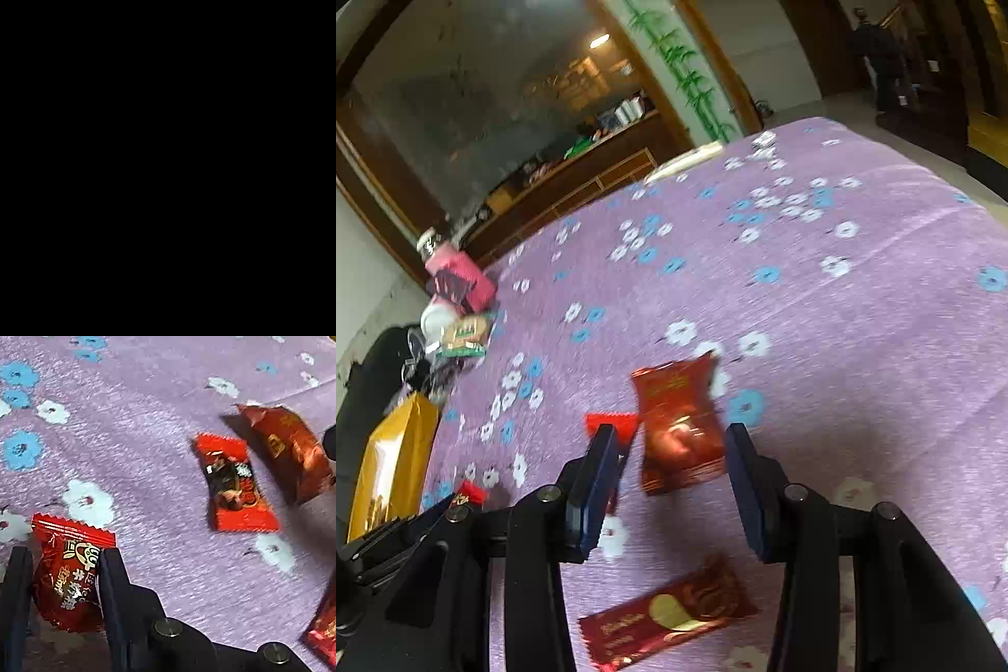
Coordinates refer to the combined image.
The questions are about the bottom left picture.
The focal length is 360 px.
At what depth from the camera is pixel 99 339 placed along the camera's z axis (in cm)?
25.7

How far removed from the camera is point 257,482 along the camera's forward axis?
0.706 ft

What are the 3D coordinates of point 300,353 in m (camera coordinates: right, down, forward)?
(0.156, -0.155, 0.355)

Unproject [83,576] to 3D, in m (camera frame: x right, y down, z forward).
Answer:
(-0.026, 0.023, 0.110)

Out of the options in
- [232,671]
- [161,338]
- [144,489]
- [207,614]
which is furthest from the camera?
[161,338]

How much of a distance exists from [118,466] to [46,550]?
87 millimetres

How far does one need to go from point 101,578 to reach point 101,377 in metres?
0.164

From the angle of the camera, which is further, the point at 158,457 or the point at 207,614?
the point at 158,457

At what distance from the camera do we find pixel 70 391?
21.1 cm

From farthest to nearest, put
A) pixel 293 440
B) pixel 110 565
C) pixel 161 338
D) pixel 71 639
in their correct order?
pixel 161 338 → pixel 293 440 → pixel 71 639 → pixel 110 565

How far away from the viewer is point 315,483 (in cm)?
21.3

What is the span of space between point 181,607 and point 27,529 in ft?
0.250

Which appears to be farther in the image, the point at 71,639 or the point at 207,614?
the point at 207,614

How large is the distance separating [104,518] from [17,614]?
87 mm

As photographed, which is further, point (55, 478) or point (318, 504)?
point (318, 504)

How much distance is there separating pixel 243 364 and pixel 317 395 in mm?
80

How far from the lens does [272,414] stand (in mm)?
223

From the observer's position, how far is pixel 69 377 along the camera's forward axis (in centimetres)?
21.9

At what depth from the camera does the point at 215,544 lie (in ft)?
0.588

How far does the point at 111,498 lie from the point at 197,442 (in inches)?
2.61

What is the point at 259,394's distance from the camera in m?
0.280

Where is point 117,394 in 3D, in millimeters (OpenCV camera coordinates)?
(-31, -71, 223)

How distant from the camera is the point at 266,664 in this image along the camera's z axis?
2.96 inches
